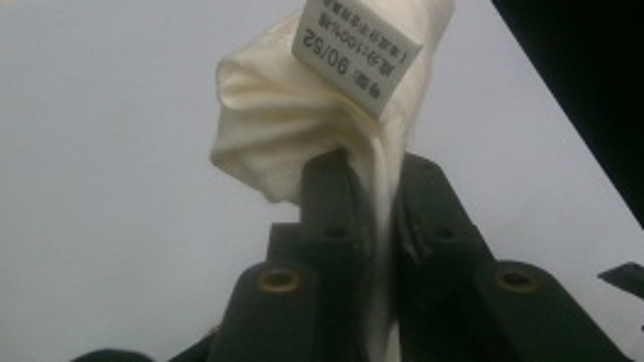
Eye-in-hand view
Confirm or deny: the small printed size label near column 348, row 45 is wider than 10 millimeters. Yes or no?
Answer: yes
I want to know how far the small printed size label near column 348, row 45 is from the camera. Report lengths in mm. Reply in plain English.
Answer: About 93 millimeters.
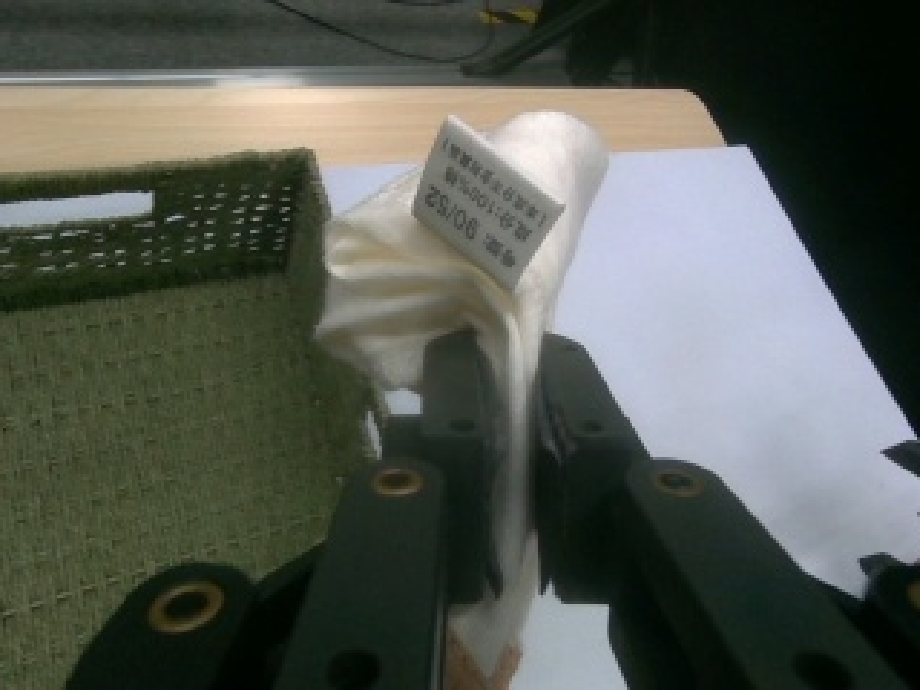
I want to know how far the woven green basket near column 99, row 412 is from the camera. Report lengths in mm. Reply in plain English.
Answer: About 366 millimeters.
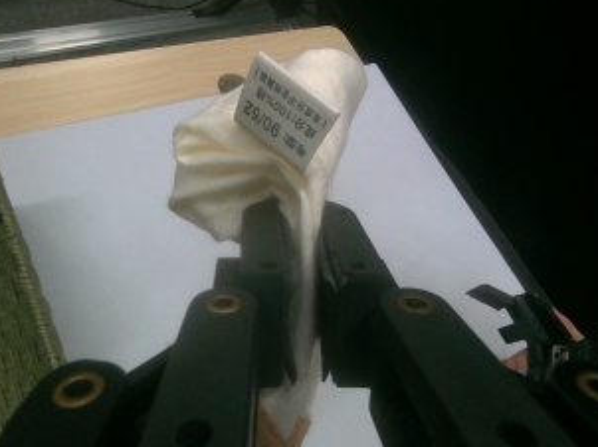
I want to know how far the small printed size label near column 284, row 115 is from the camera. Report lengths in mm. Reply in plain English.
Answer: About 92 millimeters.
